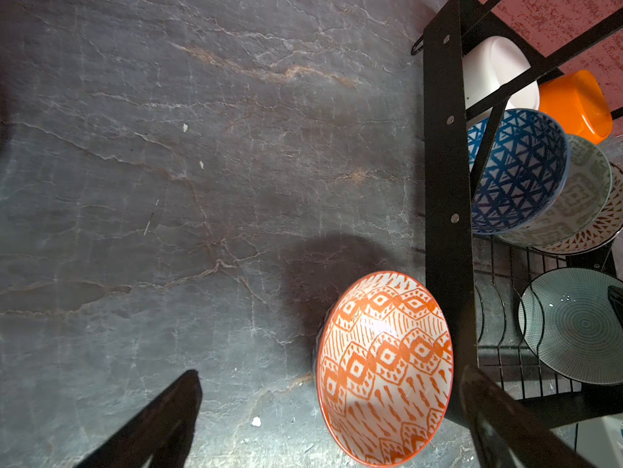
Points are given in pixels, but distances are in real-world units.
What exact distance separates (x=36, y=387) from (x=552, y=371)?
47.9cm

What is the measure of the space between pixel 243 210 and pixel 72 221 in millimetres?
103

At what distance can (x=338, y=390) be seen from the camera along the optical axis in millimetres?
202

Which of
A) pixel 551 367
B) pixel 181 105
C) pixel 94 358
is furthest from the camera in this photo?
pixel 551 367

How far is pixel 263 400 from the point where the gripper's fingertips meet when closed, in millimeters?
128

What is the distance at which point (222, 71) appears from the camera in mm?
230

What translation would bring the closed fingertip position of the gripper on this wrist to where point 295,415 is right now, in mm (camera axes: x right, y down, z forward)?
(-18, 79, 109)

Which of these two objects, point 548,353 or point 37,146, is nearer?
point 37,146

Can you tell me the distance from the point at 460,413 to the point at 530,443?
0.159 metres

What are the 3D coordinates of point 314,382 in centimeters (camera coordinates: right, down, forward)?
(0.3, 11.2, 21.3)

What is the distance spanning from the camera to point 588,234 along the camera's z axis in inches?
11.05

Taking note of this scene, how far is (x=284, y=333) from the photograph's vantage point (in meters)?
0.211

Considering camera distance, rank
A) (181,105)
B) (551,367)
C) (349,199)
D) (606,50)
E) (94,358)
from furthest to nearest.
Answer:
1. (606,50)
2. (551,367)
3. (349,199)
4. (181,105)
5. (94,358)

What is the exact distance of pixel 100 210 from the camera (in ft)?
0.596

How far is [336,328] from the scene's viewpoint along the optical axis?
0.214 m

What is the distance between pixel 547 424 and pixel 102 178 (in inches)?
15.87

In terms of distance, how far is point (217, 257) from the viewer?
203 millimetres

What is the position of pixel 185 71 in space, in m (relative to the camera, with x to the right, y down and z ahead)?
(-0.099, -0.122, 0.219)

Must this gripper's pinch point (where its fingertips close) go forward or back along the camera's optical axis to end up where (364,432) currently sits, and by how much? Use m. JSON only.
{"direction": "forward", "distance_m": 0.089}

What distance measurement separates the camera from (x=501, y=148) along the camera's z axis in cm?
27.1

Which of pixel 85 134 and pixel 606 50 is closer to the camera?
pixel 85 134

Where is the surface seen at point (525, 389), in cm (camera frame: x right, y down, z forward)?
(24.8, 16.8, 28.7)

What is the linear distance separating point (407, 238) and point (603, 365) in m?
0.259

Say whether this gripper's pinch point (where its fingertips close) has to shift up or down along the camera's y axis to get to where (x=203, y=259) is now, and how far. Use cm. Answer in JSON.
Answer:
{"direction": "up", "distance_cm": 3.3}

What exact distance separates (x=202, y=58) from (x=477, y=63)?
27.1cm

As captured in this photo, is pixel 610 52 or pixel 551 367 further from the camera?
pixel 610 52

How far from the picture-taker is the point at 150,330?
0.180 meters
